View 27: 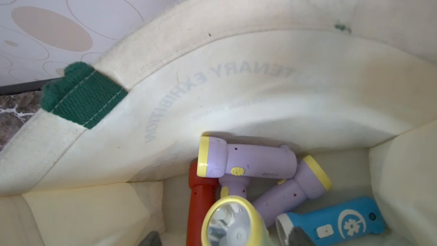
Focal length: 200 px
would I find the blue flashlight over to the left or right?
right
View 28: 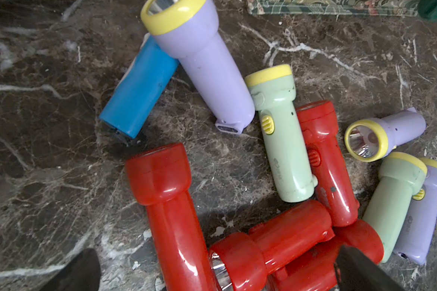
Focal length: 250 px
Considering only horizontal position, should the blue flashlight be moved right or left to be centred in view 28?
right
